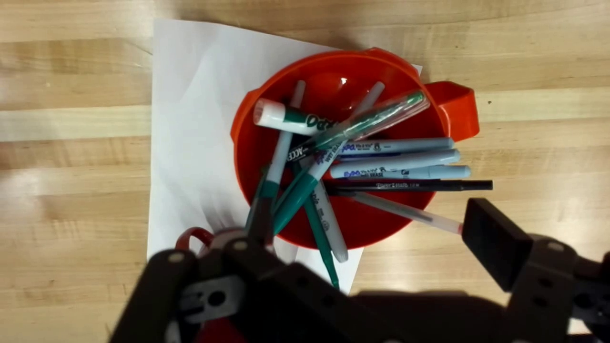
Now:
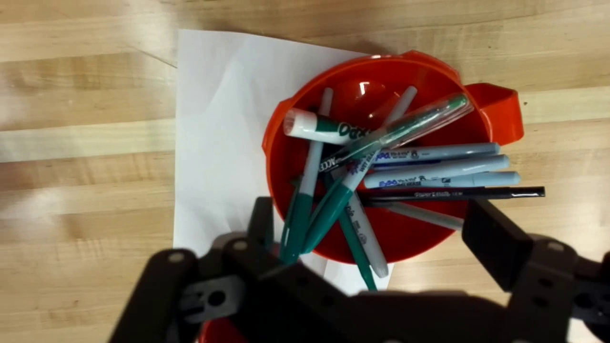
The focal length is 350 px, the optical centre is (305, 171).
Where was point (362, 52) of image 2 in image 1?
[334, 47]
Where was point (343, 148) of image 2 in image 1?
[310, 139]
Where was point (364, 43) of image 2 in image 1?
[336, 38]
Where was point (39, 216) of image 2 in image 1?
[16, 196]
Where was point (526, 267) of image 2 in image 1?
on the gripper
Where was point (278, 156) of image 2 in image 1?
[246, 144]
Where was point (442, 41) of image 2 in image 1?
[411, 39]
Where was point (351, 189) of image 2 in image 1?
[317, 178]
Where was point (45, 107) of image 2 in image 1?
[22, 89]
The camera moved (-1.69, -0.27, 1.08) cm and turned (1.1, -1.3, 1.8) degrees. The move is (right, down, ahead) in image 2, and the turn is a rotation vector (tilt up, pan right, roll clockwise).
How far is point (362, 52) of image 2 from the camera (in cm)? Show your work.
In image 1: (334, 47)
Lens distortion: small
With the camera's turn undone = (334, 47) rotated by (-1.1, 1.3, -1.8) degrees = (338, 53)
Parallax in x = 338 - 362 = -24 px
Pixels from centre = 338 - 305 = 33 px
Depth = (focal length * move right - pixels from centre * move ahead) / parallax = (350 * (-1.69) - 33 * 1.08) / (-24) = (-591.5 - 35.64) / (-24) = -627.14 / (-24) = 26.1 cm
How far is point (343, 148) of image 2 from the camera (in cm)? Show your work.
In image 1: (310, 139)
Lens distortion: small
With the camera's turn undone = (310, 139) rotated by (-1.1, 1.3, -1.8) degrees = (317, 145)
Parallax in x = 317 - 343 = -26 px
Pixels from centre = 317 - 305 = 12 px
Depth = (focal length * move right - pixels from centre * move ahead) / parallax = (350 * (-1.69) - 12 * 1.08) / (-26) = (-591.5 - 12.96) / (-26) = -604.46 / (-26) = 23.2 cm
